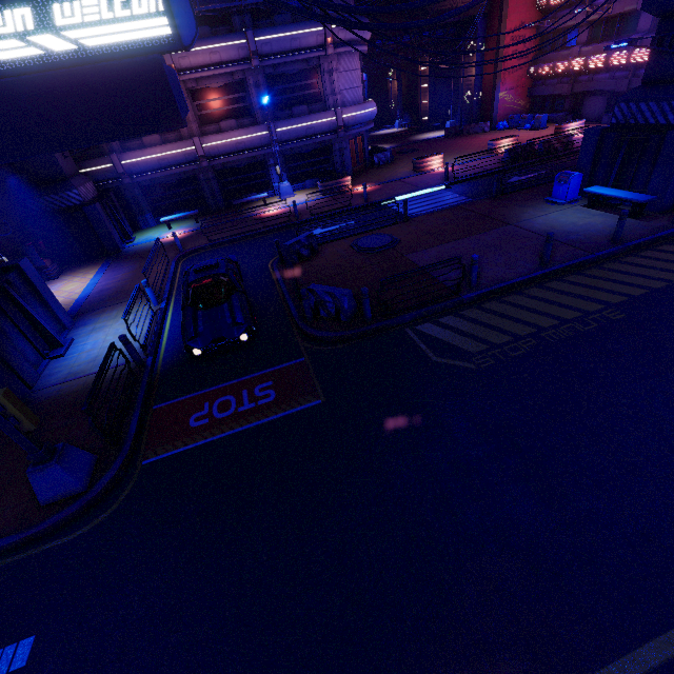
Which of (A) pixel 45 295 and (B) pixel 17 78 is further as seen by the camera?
(A) pixel 45 295

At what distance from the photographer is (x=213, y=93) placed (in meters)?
21.8

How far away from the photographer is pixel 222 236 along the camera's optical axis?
769 inches

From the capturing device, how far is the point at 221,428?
7863 millimetres

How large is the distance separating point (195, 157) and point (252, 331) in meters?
18.5

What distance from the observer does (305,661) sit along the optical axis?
4371 mm

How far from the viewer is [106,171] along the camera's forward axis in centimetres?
2120

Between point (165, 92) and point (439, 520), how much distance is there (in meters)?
7.29

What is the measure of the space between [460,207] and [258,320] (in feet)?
39.3

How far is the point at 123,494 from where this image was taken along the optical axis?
6.84 metres

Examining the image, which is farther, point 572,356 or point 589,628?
point 572,356

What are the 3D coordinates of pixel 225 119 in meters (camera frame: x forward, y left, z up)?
(22.61, 7.45, 14.59)

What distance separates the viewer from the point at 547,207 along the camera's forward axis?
15133 mm

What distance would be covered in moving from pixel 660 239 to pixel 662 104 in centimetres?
514

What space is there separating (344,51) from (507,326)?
22.9m

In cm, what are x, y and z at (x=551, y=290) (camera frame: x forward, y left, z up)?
(1025, -652, 143)

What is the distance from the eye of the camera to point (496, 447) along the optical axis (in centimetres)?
638

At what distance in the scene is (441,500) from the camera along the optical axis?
18.8ft

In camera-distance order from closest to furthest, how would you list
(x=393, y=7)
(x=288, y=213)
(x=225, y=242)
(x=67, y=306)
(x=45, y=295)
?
1. (x=393, y=7)
2. (x=45, y=295)
3. (x=67, y=306)
4. (x=225, y=242)
5. (x=288, y=213)

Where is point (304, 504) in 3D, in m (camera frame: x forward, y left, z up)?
(6.06, 0.58, -3.02)

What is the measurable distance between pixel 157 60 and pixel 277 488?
22.0 feet

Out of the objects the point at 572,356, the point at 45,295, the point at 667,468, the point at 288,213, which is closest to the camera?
the point at 667,468
